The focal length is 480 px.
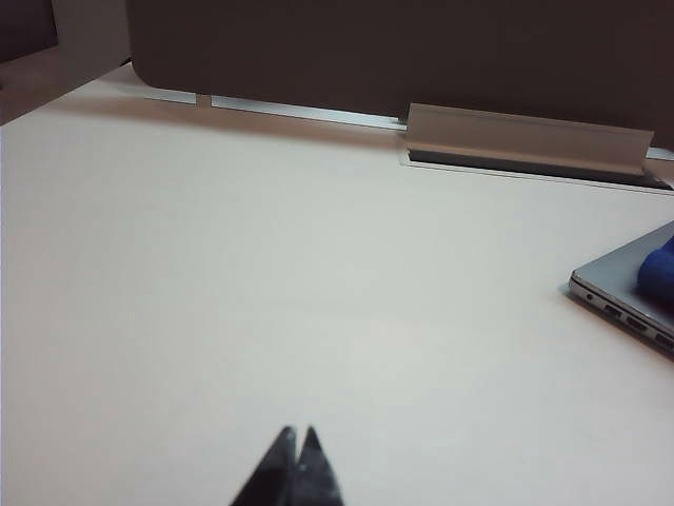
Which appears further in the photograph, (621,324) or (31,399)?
(621,324)

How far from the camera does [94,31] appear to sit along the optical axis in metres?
1.42

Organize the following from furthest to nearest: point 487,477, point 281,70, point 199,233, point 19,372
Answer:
point 281,70, point 199,233, point 19,372, point 487,477

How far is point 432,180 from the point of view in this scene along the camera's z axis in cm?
60.9

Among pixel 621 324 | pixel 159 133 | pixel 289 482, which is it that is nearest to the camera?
pixel 289 482

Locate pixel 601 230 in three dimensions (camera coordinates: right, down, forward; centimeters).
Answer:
(28.6, -2.7, 53.7)

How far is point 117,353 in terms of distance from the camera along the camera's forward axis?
0.30 m

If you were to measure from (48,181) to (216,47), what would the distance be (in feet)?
1.14

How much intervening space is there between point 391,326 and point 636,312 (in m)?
0.19

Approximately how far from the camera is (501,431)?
28.2 centimetres

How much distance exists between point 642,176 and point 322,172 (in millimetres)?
486

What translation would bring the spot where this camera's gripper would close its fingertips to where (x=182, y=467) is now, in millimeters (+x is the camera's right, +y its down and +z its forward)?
(-73, 69, 147)

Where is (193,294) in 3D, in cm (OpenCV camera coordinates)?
(-11.5, 3.0, 36.0)

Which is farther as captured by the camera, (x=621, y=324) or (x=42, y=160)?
(x=42, y=160)

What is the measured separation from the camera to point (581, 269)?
415mm

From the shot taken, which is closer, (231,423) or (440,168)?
(231,423)

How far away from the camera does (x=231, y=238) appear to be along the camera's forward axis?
435mm

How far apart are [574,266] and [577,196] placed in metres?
0.19

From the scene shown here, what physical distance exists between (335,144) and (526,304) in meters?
0.39

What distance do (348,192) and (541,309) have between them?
252 millimetres

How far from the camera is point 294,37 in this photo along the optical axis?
0.70 m

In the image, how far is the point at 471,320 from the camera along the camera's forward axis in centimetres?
36.9

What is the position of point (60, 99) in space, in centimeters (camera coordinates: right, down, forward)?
(-43.4, -23.5, 73.0)

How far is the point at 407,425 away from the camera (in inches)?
10.97

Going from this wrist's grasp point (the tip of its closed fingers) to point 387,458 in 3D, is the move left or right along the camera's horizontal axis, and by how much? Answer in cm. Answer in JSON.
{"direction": "right", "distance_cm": 3.1}

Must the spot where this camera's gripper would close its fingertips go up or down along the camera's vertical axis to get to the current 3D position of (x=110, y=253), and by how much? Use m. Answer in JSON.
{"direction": "up", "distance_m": 0.039}

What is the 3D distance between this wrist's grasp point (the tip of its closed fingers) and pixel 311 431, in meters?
0.18
